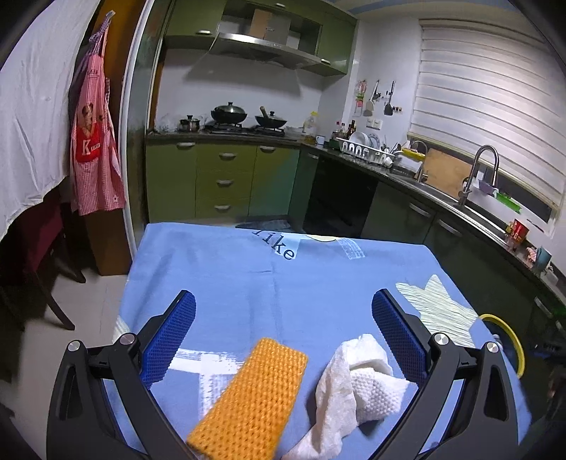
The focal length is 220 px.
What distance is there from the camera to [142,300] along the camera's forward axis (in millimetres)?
239

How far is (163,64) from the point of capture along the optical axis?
127.6cm

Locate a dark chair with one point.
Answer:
(38, 255)

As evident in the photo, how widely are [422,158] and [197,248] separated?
1.631m

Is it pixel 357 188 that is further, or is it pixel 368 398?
pixel 357 188

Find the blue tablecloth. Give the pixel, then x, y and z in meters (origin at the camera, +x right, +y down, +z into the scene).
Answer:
(247,276), at (-0.050, 0.064, 0.319)

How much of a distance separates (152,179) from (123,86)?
33.90 inches

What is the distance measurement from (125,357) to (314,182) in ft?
5.560

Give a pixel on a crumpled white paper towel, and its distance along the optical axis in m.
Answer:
[353, 381], 0.157 m

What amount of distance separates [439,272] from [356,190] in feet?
3.124

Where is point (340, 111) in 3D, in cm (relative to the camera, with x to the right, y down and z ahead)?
(60.0, -122.1, 187.1)

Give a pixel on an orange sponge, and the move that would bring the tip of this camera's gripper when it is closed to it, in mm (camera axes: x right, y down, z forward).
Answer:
(251, 393), offset (-25, 102, 19)

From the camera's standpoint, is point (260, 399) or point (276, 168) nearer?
point (260, 399)

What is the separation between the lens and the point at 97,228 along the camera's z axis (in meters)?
0.896

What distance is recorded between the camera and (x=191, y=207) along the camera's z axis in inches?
64.42

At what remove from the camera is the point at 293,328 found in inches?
9.89

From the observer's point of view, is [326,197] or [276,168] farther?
[276,168]

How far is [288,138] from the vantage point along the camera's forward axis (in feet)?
6.098

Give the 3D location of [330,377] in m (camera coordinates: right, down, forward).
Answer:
(0.045, 0.130, 0.162)

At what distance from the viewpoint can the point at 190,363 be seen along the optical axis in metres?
0.183

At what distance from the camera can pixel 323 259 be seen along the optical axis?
38.4 centimetres
